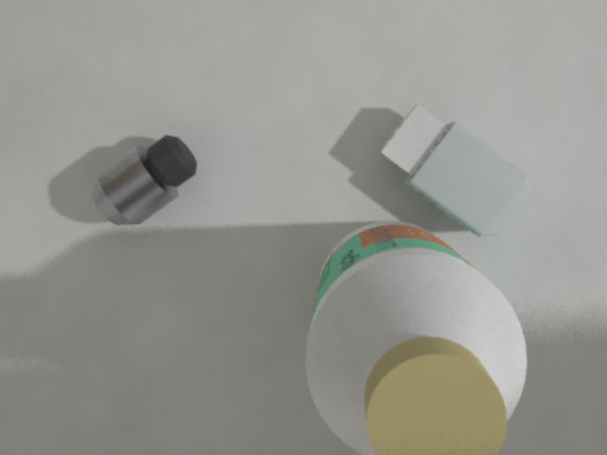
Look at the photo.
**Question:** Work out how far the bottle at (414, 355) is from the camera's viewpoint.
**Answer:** 13.4 cm

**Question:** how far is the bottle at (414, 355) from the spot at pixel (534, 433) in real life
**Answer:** 15.8 cm

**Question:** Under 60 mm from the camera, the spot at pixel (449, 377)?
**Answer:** no

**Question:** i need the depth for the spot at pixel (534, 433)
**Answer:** 26.2 cm

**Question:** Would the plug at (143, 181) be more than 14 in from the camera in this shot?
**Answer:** no

